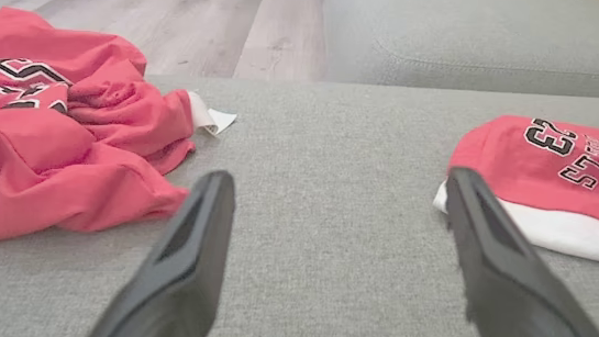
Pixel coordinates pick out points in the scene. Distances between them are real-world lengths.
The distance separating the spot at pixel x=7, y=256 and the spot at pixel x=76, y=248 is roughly 3.4 centimeters.
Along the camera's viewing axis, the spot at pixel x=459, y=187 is 9.6 centimeters out.
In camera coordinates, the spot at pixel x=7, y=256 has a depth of 28.5 centimeters.
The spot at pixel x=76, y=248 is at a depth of 29.0 centimeters.
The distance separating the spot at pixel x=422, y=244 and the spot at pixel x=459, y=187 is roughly 21.0 centimeters.
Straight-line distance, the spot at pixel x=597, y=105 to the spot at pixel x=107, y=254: 45.6 centimeters.
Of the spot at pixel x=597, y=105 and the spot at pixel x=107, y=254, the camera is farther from the spot at pixel x=597, y=105.
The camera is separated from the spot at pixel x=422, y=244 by 29.9 centimeters.
